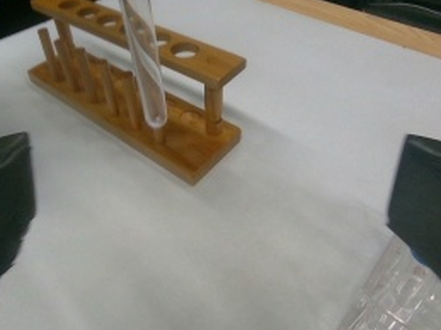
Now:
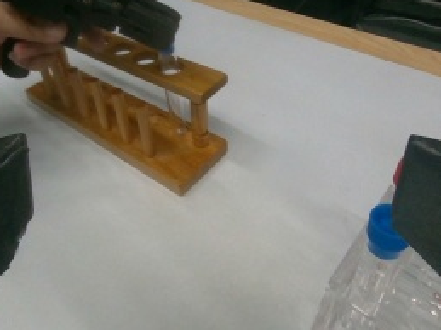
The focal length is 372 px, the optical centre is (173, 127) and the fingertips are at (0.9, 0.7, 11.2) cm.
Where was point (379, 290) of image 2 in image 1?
[416, 296]
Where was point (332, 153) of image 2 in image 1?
[350, 144]
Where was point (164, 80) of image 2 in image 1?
[177, 63]
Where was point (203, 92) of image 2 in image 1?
[220, 77]
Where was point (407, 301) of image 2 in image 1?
[440, 306]
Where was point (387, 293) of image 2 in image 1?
[425, 299]
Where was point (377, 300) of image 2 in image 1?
[413, 306]
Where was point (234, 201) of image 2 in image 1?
[248, 192]
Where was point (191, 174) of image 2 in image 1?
[203, 163]
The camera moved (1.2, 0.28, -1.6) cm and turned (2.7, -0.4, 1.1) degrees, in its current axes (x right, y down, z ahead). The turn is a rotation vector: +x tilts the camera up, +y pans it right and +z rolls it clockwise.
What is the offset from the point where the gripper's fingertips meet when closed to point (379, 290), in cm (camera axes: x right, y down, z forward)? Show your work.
Same point in image 1: (416, 296)
Lens distortion: small
Without the rotation = (416, 296) rotated by (-2.7, 0.4, -1.1) degrees = (429, 314)
Disparity in x = 429 - 379 = 50 px
Pixels from centre = 429 - 173 = 256 px
Depth = (focal length × move right - pixels from centre × move ahead) / disparity = (372 × 1.2 - 256 × (-1.6)) / 50 = (446.4 - (-409.6)) / 50 = 856 / 50 = 17.1 cm
Right of the camera ≈ 9.6 cm
Down from the camera ≈ 7.6 cm
From the fingertips = (right, down, depth) - fingertips = (9.6, 7.6, 17.1) - (0.9, 0.7, 11.2) = (8.7, 6.9, 5.9) cm
Between the fingers? no
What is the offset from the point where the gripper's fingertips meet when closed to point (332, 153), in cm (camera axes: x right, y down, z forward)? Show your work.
Same point in image 1: (350, 144)
Lens distortion: small
Without the rotation = (350, 144) rotated by (-2.7, 0.4, -1.1) degrees = (354, 158)
Disparity in x = 354 - 332 = 22 px
Pixels from centre = 354 - 173 = 181 px
Depth = (focal length × move right - pixels from centre × move ahead) / disparity = (372 × 1.2 - 181 × (-1.6)) / 22 = (446.4 - (-289.6)) / 22 = 736 / 22 = 33.5 cm
Right of the camera ≈ 14.5 cm
Down from the camera ≈ 2.4 cm
From the fingertips = (right, down, depth) - fingertips = (14.5, 2.4, 33.5) - (0.9, 0.7, 11.2) = (13.6, 1.7, 22.3) cm
Between the fingers? no
